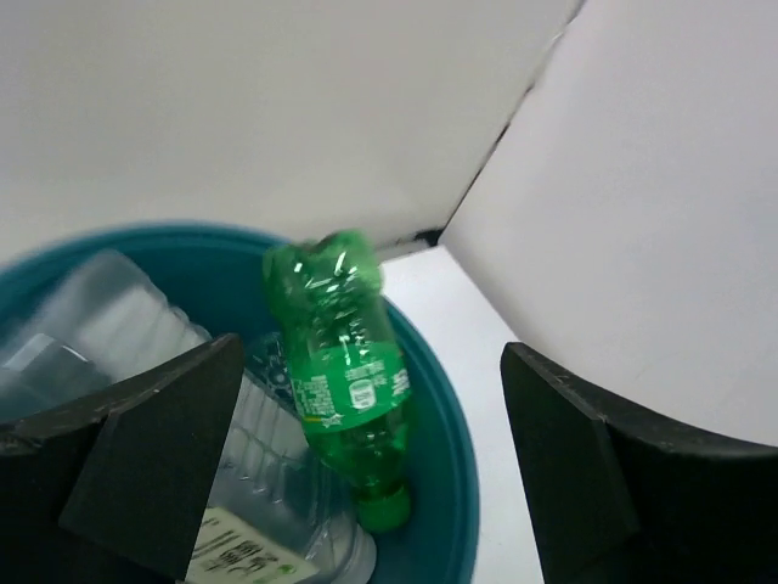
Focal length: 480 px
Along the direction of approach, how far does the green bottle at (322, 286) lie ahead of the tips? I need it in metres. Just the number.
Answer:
0.068
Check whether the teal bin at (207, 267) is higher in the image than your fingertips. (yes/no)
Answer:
Yes.
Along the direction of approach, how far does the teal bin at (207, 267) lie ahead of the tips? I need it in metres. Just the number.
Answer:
0.106
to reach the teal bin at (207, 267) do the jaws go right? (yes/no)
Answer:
No.
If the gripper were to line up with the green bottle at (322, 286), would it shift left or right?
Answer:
left
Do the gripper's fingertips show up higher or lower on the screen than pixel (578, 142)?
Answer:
Lower.
